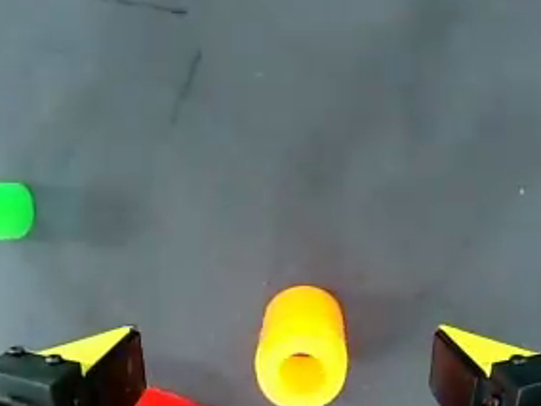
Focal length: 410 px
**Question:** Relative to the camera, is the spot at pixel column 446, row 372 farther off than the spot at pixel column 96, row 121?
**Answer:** No

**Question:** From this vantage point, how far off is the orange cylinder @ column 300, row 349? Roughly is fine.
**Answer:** Around 4 inches

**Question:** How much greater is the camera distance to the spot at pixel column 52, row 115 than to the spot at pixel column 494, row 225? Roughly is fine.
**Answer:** Around 1 inch

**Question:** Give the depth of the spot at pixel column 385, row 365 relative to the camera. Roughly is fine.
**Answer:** Around 6 inches

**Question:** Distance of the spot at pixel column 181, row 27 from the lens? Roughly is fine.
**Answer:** Around 7 inches

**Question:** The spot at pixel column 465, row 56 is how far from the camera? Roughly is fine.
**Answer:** Around 6 inches

